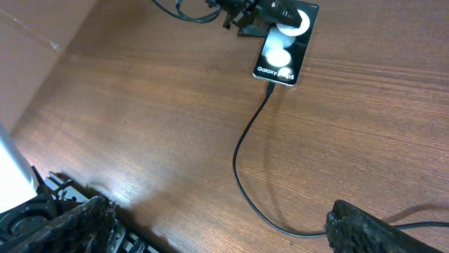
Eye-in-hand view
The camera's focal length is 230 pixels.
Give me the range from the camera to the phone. 390mm.
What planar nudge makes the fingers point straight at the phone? Right: 101mm, up: 24mm.
